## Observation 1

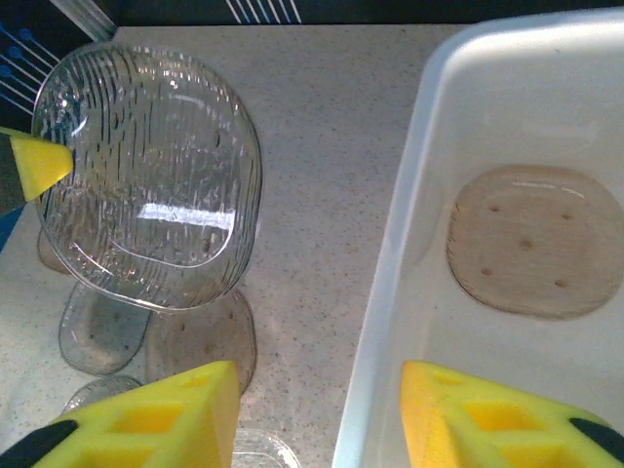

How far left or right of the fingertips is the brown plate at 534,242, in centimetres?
Right 20.5 centimeters.
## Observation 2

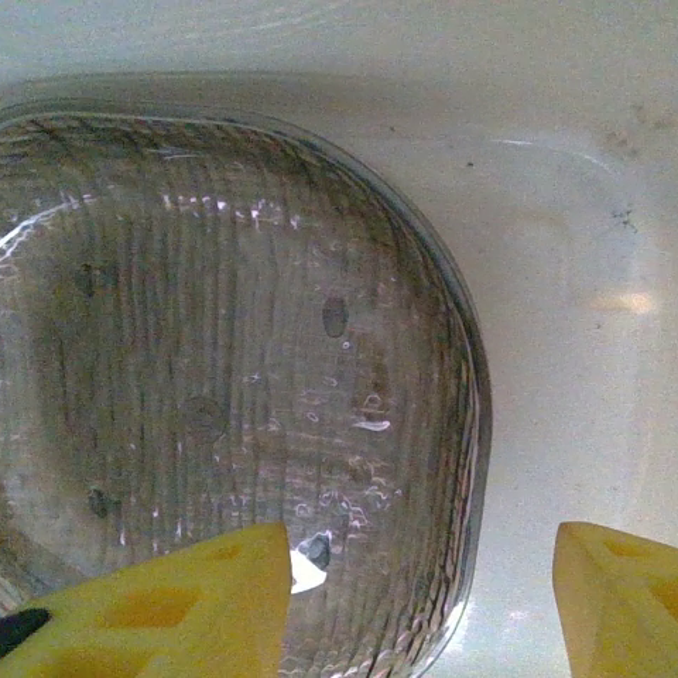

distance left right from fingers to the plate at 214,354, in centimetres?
Left 5.3 centimeters.
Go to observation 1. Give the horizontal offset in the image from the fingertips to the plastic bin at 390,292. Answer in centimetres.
Right 4.2 centimeters.
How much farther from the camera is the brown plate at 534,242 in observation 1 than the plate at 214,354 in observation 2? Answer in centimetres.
21.3 centimeters.
